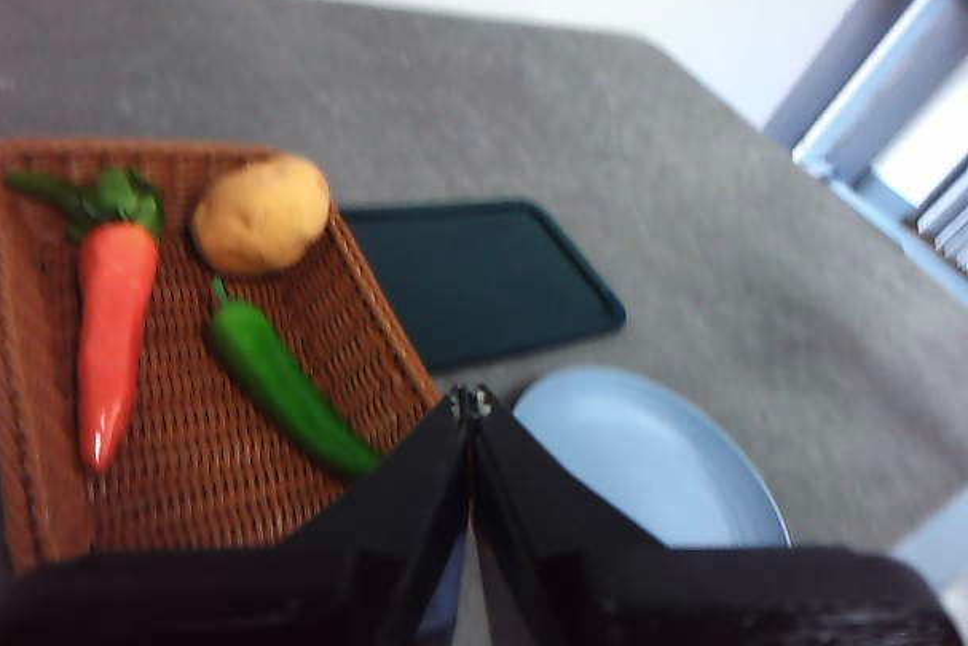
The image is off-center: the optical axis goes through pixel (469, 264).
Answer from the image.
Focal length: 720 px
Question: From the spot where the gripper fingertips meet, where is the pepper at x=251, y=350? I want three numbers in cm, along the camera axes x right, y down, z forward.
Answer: (-11.8, 1.6, 26.4)

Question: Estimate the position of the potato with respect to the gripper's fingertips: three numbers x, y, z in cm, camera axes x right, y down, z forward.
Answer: (-11.9, -6.0, 29.2)

